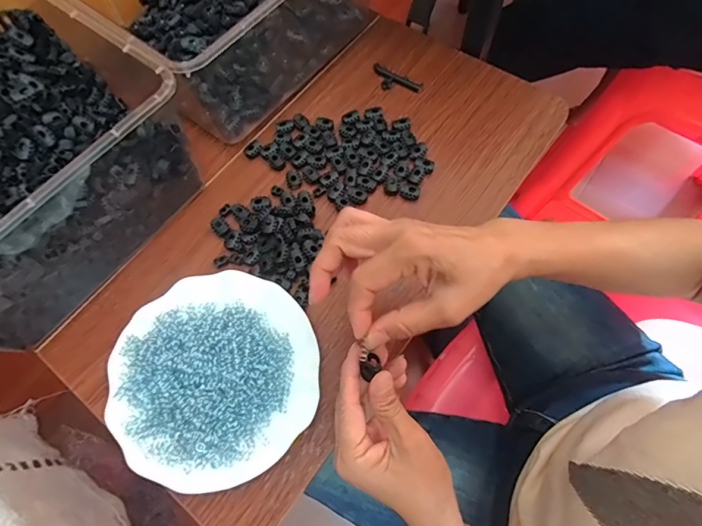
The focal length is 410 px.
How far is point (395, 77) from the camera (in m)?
0.511
